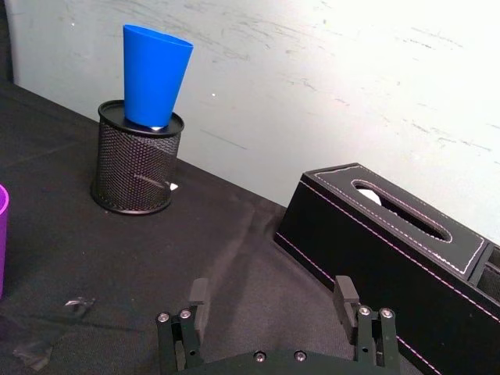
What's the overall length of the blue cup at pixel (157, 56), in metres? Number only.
0.093
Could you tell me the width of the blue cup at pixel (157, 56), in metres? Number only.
0.050
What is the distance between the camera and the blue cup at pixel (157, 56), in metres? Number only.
0.260
